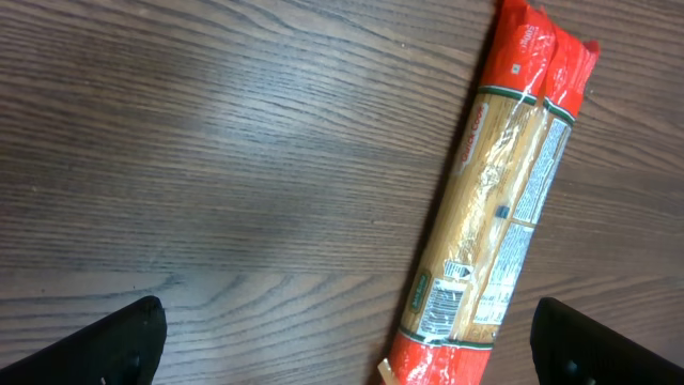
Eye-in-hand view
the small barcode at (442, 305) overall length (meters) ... 0.043
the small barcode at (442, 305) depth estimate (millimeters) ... 246
